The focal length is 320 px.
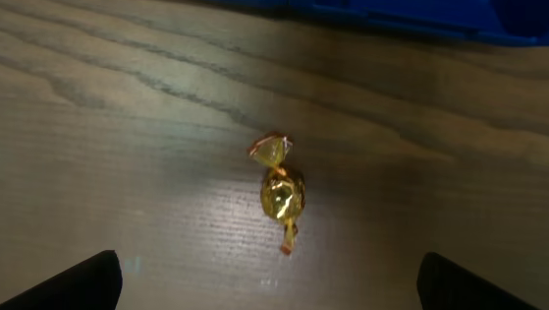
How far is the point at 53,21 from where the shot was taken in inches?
6.12

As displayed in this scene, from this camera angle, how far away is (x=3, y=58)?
0.16 meters

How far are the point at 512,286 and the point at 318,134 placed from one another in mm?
142

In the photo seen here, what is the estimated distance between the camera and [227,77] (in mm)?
161

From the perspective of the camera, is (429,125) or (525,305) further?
(429,125)

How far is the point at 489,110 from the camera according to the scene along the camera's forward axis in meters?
0.16

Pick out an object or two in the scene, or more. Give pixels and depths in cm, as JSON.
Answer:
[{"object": "tray", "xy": [450, 18], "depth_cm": 12.6}]

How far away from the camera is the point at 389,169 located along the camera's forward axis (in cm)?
17.0

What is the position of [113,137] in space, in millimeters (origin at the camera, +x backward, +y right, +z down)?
(-166, -84, -9)

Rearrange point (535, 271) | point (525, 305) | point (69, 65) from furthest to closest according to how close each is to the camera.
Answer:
point (535, 271) → point (69, 65) → point (525, 305)

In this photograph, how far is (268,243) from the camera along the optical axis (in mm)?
177

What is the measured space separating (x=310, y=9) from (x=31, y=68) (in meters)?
0.14

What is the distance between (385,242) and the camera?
177mm

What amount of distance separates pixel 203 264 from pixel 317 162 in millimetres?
85

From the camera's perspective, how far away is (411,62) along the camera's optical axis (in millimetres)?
160

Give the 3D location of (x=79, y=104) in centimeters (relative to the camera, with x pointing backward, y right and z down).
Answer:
(-16.3, -10.0, -2.6)

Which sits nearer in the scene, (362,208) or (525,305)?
(525,305)

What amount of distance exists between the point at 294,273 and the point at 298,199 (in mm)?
49
